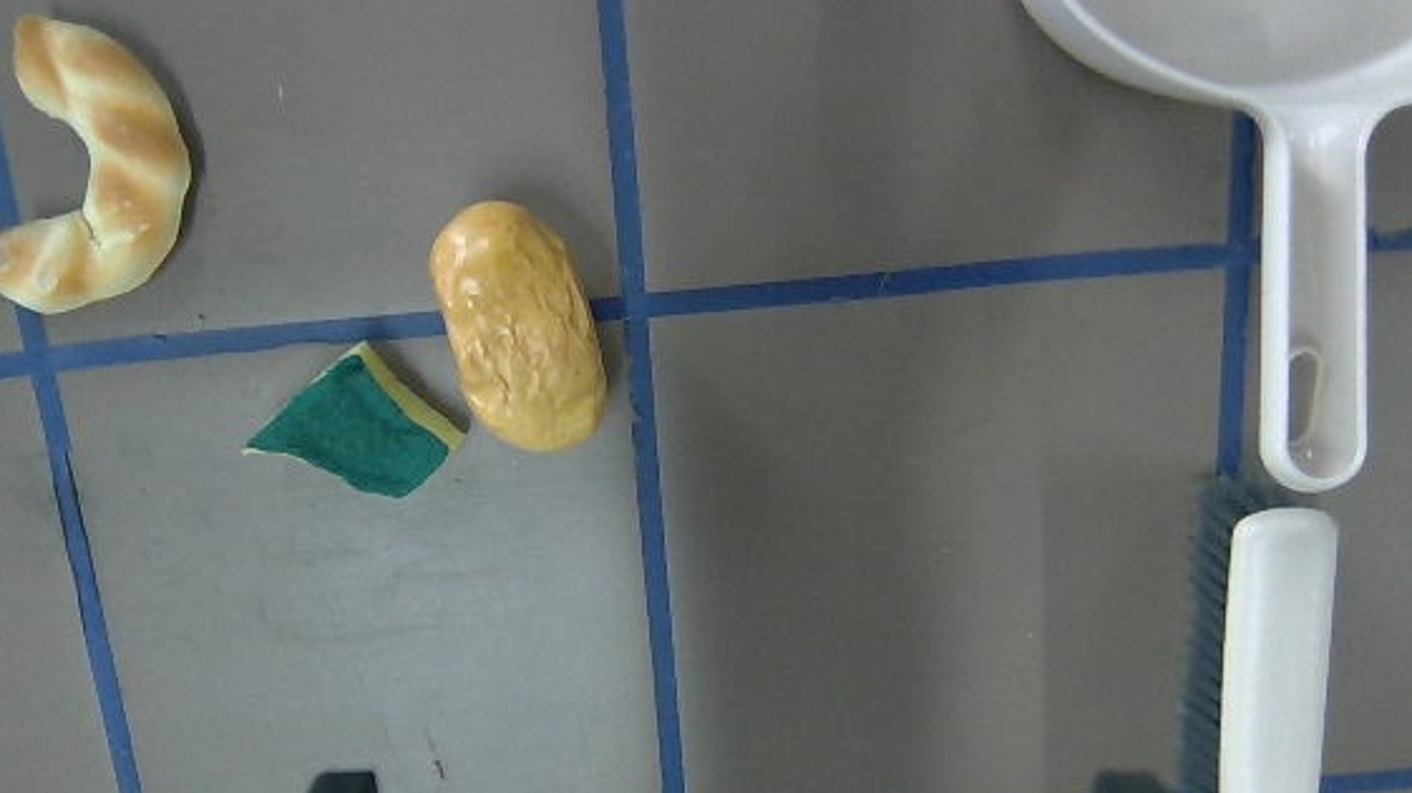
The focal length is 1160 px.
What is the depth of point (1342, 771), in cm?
49.7
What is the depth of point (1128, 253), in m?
0.46
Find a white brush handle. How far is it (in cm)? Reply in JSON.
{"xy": [1287, 547], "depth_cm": 42.4}
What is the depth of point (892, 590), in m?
0.48
